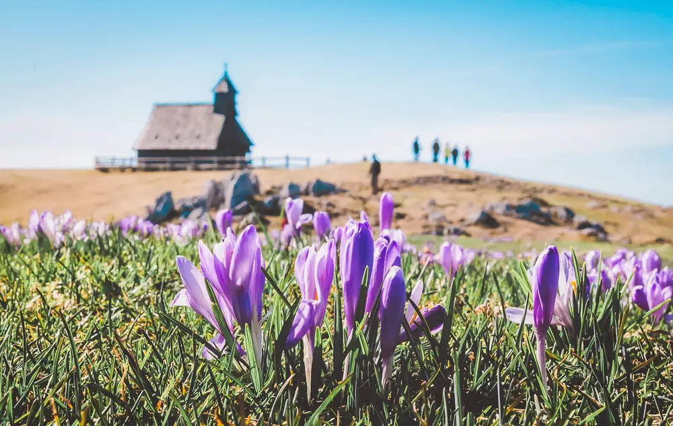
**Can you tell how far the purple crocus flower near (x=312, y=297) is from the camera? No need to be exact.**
Approximately 19 in.

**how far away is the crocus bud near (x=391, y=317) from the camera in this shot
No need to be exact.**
Approximately 18 in.

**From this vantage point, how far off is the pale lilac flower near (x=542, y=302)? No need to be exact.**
Approximately 19 in.

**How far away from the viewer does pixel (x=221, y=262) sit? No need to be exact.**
Approximately 18 in.

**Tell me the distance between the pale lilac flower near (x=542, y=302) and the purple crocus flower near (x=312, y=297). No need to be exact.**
Approximately 6 in.

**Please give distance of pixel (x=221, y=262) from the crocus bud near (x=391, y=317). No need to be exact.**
Approximately 4 in.

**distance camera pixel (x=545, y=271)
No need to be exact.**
Approximately 18 in.

